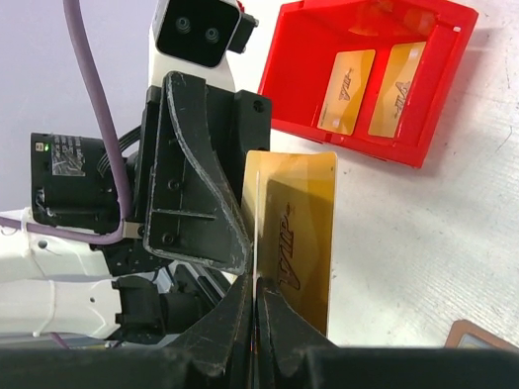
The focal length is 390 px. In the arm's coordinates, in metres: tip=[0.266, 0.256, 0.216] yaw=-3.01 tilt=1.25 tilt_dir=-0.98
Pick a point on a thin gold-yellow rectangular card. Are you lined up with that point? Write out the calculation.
Thin gold-yellow rectangular card: pixel (301, 243)
Where the gripper would land, going straight down: (496, 289)
Offset right in the image ≈ 0.024 m (as if seen from straight overhead; perspective puts the point's pixel left of the landing spot)
Offset up in the image ≈ 0.014 m
Image right, in the arm's axes = (cos(yaw), sin(yaw)) = (cos(-3.01), sin(-3.01)) = (-0.991, -0.131)
Image up, in the arm's axes = (-sin(yaw), cos(yaw)) = (0.131, -0.991)
Move = offset right · image right + offset up · image up = 0.024 · (-0.991, -0.131) + 0.014 · (0.131, -0.991) = (-0.022, -0.017) m
Goal = tip + move = (0.266, 0.256) + (-0.022, -0.017) = (0.244, 0.239) m
Length of the move = √((-0.022)² + (-0.017)²) = 0.028 m
Lined up (within 0.02 m)? 0.028 ≥ 0.02, so no
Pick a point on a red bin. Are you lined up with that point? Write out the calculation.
Red bin: pixel (294, 89)
Where the gripper would land, going straight down: (496, 289)
Offset right in the image ≈ -0.163 m
Offset up in the image ≈ 0.211 m
Image right, in the arm's axes = (cos(yaw), sin(yaw)) = (cos(-3.01), sin(-3.01)) = (-0.991, -0.131)
Image up, in the arm's axes = (-sin(yaw), cos(yaw)) = (0.131, -0.991)
Move = offset right · image right + offset up · image up = -0.163 · (-0.991, -0.131) + 0.211 · (0.131, -0.991) = (0.189, -0.188) m
Goal = tip + move = (0.266, 0.256) + (0.189, -0.188) = (0.455, 0.068) m
Length of the move = √(0.189² + (-0.188)²) = 0.267 m
Lined up (within 0.02 m)? 0.267 ≥ 0.02, so no
